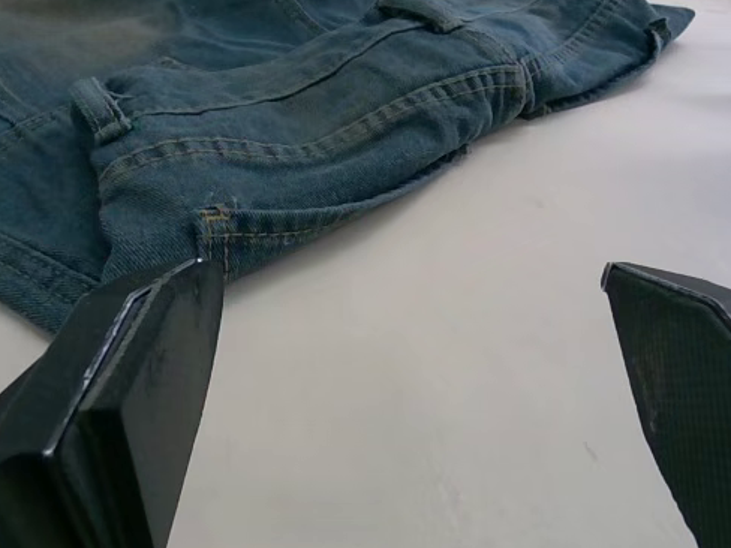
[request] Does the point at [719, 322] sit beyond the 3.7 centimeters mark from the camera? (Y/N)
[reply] Y
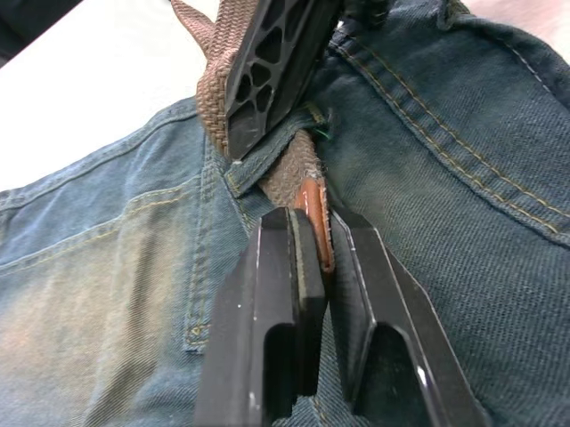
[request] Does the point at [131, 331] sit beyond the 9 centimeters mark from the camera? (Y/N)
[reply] Y
